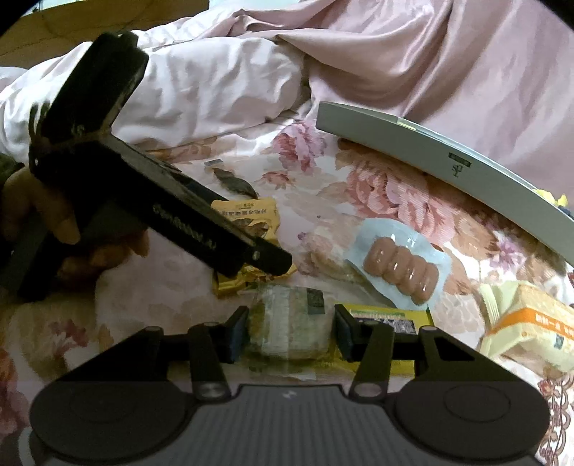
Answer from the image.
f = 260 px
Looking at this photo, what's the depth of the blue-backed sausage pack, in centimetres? Around 18.6 centimetres.
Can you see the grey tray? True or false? True.
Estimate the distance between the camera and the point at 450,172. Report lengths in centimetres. Looks like 21.2 centimetres.
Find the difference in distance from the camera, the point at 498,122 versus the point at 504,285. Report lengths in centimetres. 20.9 centimetres behind.
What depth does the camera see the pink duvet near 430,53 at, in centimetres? It's about 35.1 centimetres away.
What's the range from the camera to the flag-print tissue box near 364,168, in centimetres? I can't spot any flag-print tissue box.
